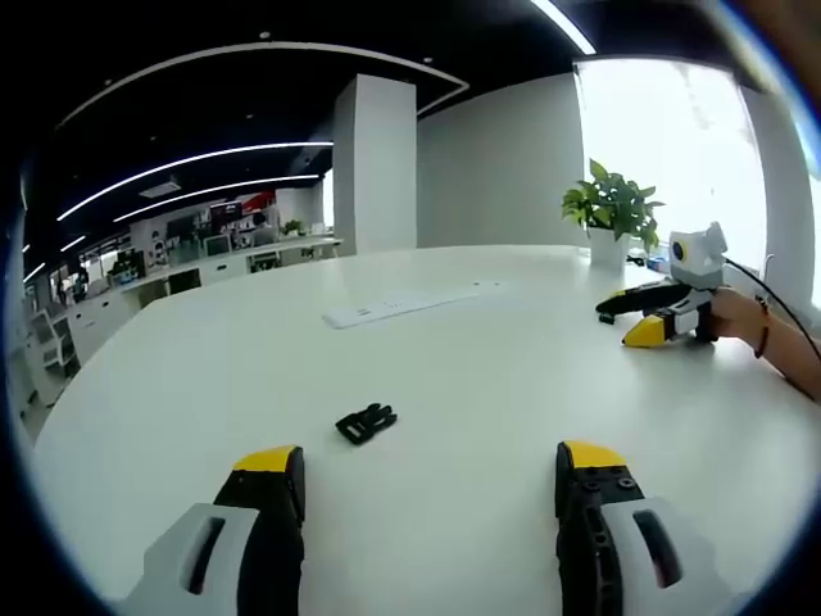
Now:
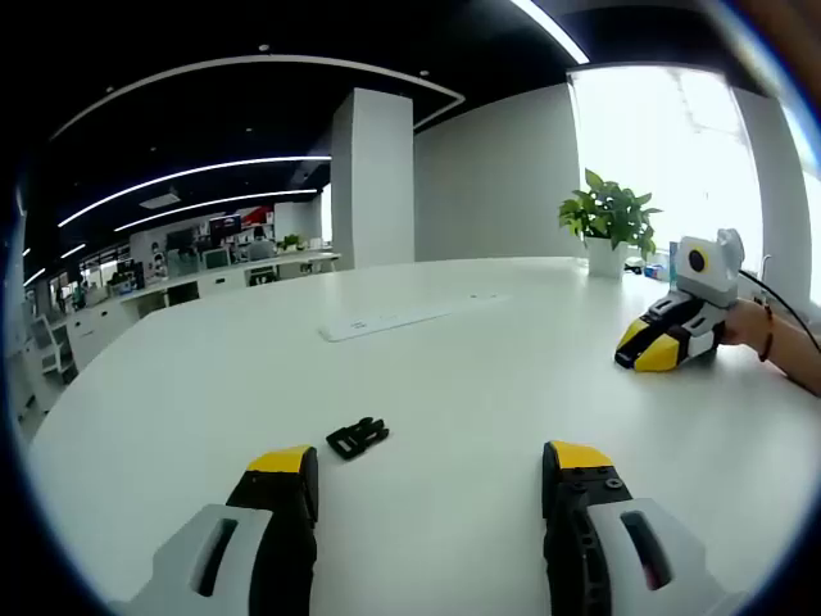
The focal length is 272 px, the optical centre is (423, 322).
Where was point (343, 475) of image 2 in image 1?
[346, 464]
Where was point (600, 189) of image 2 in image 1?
[605, 180]
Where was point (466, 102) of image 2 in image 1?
[470, 88]
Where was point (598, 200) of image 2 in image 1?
[602, 191]
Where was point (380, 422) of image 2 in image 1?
[388, 408]
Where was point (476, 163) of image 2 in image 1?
[480, 150]
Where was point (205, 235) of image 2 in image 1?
[206, 222]
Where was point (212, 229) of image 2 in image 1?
[213, 215]
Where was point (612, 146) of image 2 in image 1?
[617, 138]
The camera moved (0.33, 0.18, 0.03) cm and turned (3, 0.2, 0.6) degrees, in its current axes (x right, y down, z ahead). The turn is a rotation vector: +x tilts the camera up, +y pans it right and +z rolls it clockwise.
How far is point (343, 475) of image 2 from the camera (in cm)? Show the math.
Match in image 1: (346, 464)
Lens distortion: too large to triangulate
Estimated depth ≈ 11.0 cm
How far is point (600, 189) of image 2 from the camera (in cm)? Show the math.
Match in image 1: (605, 180)
Lens distortion: too large to triangulate
Estimated depth ≈ 69.4 cm
